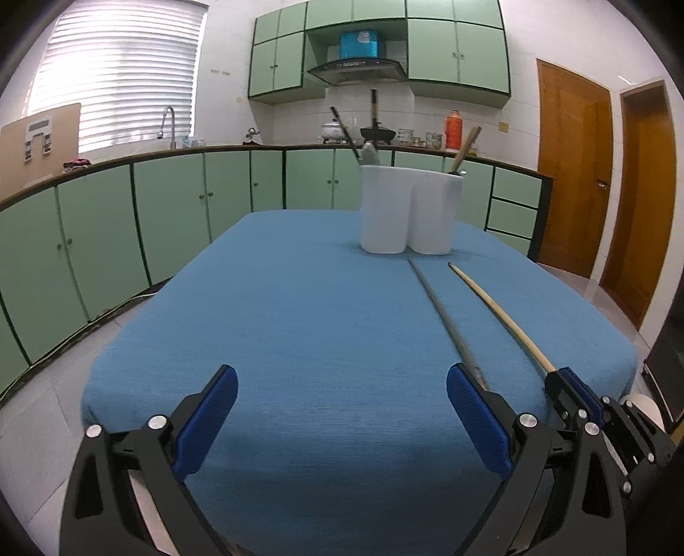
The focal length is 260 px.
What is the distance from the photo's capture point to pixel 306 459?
0.11 metres

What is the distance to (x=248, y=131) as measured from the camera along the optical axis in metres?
2.11

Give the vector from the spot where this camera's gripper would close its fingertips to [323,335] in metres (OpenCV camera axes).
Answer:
(-0.014, -0.001, 0.069)

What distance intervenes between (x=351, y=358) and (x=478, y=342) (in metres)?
0.11

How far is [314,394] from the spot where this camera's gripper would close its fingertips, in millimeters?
36

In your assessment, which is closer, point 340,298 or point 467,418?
point 467,418

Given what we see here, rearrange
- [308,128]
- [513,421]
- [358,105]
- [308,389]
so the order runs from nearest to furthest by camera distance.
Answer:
1. [513,421]
2. [308,389]
3. [358,105]
4. [308,128]

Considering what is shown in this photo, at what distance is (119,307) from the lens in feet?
3.27

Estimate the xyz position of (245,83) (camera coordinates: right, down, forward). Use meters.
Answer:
(-0.943, -2.024, 1.821)

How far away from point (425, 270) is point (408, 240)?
3.13 inches

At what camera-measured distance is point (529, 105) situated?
4.550 feet

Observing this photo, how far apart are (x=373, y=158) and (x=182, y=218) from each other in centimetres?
136.4

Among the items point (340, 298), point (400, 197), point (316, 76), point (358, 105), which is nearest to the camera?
point (340, 298)

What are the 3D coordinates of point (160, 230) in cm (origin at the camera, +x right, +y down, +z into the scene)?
(-98.7, -33.4, 115.0)

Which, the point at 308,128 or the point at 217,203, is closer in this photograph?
the point at 217,203

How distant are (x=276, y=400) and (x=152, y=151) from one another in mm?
2035

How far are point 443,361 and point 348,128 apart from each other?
8.353 ft

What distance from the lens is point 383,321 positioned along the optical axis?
217mm

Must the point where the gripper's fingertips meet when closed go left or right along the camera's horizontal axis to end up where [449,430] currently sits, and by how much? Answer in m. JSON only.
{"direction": "right", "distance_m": 0.061}

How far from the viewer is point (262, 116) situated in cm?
221.4

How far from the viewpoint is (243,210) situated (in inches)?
68.05

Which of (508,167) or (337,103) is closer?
(508,167)

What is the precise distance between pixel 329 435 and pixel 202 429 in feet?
0.24

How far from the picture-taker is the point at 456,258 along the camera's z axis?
369 millimetres

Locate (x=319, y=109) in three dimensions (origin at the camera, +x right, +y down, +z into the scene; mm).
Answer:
(-226, -1822, 2163)

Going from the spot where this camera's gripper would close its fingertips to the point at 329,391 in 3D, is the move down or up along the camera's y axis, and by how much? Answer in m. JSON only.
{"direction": "down", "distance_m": 0.026}

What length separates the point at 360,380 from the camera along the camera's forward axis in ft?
0.53
